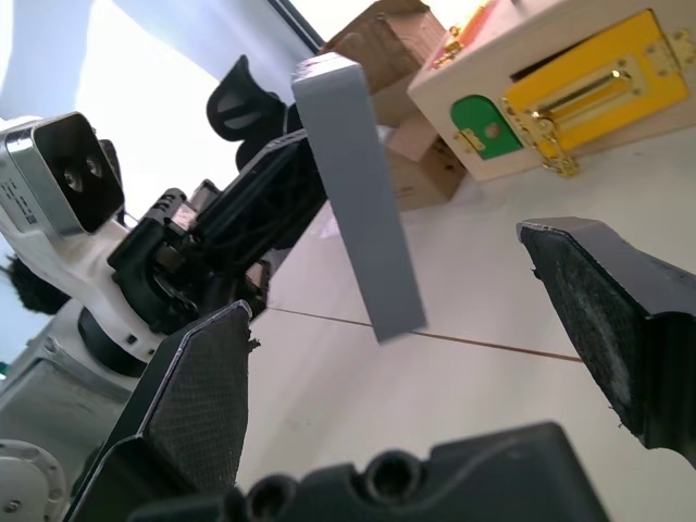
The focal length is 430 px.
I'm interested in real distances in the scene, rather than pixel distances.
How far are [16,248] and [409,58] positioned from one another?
48.6 centimetres

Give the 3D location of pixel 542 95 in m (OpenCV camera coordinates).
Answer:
(0.157, -0.133, 0.341)

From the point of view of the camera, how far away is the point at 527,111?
1.174 ft

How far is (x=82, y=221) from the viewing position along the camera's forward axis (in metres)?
0.146

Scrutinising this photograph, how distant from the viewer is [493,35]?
1.153 ft

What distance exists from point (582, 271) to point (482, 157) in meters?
0.393

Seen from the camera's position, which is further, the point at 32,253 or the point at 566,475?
the point at 32,253

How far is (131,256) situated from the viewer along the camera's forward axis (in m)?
0.153

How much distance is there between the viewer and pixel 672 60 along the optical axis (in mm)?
285

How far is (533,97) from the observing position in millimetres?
347

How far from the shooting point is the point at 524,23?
1.061 ft

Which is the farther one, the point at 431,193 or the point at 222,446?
the point at 431,193

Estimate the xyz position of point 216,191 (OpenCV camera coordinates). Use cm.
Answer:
(-5.6, -2.8, 18.1)

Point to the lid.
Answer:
(359, 196)

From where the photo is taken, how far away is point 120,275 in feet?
0.511

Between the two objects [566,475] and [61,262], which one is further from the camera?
[61,262]

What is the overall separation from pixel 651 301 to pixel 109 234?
170 mm

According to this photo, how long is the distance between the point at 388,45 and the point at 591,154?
0.901ft
